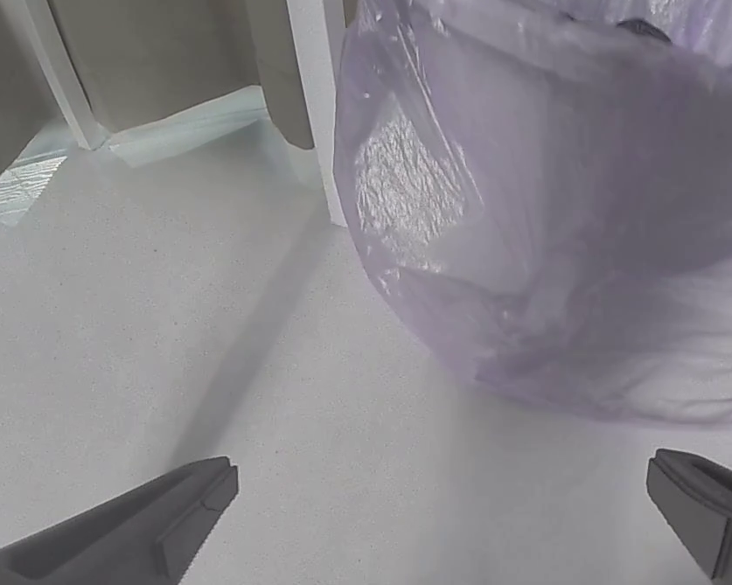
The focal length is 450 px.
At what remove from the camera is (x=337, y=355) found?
31.8cm

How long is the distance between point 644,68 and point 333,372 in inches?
10.47

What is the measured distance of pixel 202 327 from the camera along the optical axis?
0.34 m

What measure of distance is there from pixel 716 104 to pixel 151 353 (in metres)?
0.36

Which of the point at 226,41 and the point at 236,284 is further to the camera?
the point at 226,41

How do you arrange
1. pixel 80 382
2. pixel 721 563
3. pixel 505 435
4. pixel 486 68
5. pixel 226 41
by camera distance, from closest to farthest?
pixel 721 563, pixel 486 68, pixel 505 435, pixel 80 382, pixel 226 41

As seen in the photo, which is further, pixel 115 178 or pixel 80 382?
pixel 115 178

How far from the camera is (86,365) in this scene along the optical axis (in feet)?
1.10

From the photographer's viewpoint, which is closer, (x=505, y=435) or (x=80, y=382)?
(x=505, y=435)

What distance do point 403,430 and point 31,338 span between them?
1.072ft

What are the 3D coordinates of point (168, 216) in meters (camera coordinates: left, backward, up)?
(0.194, -0.426, 0.070)

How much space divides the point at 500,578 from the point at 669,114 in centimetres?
24.5

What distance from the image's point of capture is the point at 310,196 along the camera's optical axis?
41.7 centimetres

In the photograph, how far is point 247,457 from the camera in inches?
11.14

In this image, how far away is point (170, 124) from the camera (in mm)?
499

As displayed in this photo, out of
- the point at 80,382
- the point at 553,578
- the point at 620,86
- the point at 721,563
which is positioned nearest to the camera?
the point at 721,563

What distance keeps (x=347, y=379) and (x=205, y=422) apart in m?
0.10

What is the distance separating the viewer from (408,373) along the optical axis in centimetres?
30.2

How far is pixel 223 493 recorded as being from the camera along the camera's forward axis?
0.10 metres

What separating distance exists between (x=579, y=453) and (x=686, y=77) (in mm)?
242

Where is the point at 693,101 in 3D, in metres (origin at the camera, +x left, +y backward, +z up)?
(-0.070, -0.077, 0.041)

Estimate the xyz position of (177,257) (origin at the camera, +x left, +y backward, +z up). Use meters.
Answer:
(0.166, -0.391, 0.028)

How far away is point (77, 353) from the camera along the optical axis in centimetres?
34.3
